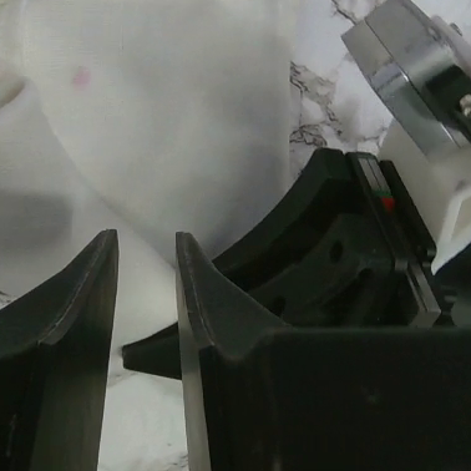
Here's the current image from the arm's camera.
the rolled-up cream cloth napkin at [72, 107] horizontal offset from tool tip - left 1.2 inches
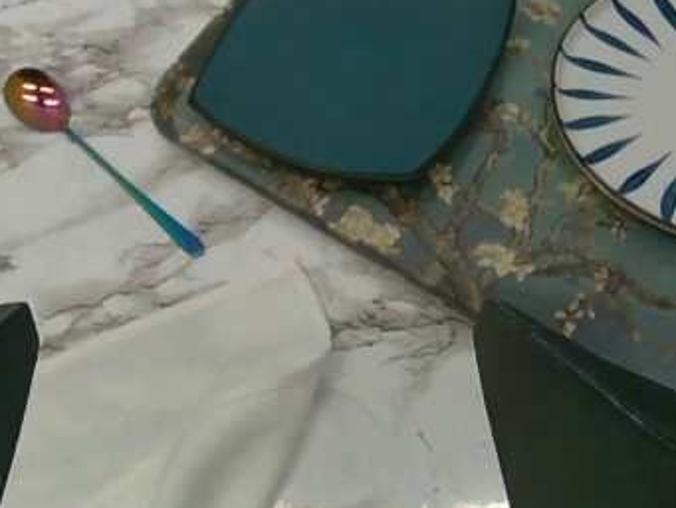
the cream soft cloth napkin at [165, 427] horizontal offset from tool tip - left 2.4 inches
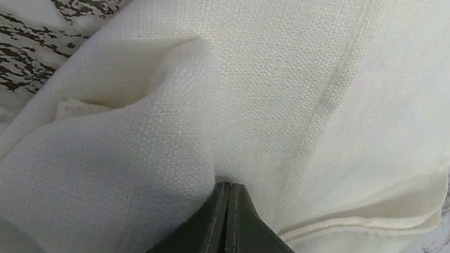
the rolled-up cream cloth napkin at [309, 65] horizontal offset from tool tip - right 1.1 inches
